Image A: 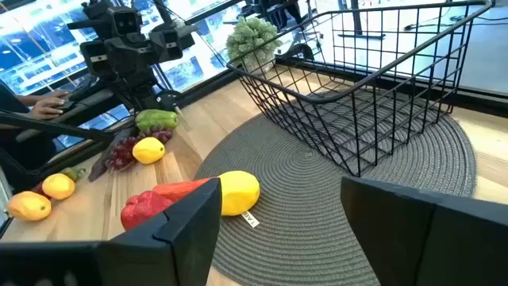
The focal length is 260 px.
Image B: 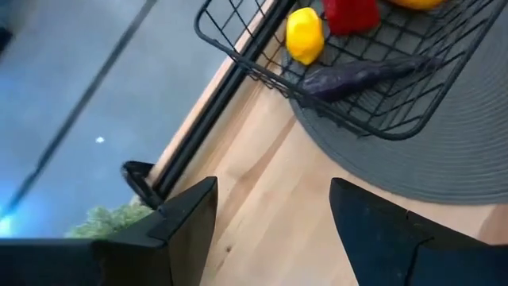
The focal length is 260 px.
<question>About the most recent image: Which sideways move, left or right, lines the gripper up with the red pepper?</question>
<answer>right</answer>
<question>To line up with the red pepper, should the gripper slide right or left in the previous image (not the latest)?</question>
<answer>left</answer>
